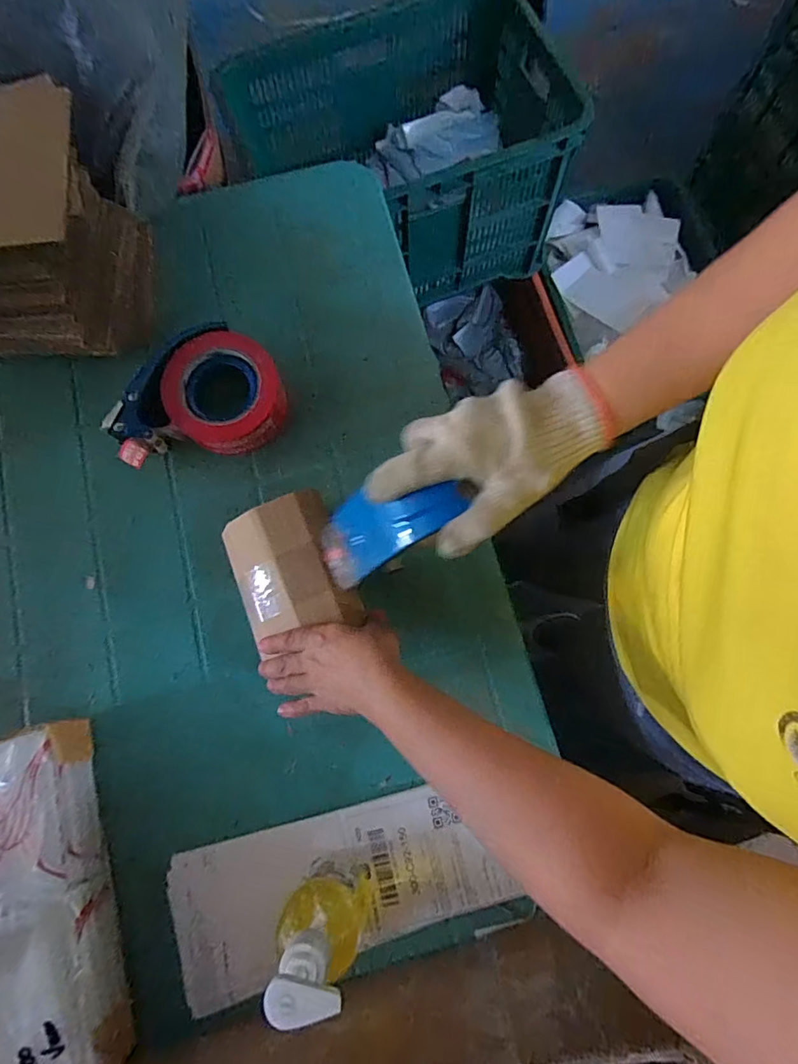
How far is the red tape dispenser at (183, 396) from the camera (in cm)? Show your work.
Edge pixels: (103, 418), (286, 418)
Real span ≈ 19.0 cm
Apparent span = 286 − 103 = 183 px
Focal length ≈ 500 px
Depth = focal length × real span ÷ apparent span = 500 × 19.0 ÷ 183 = 51.9 cm
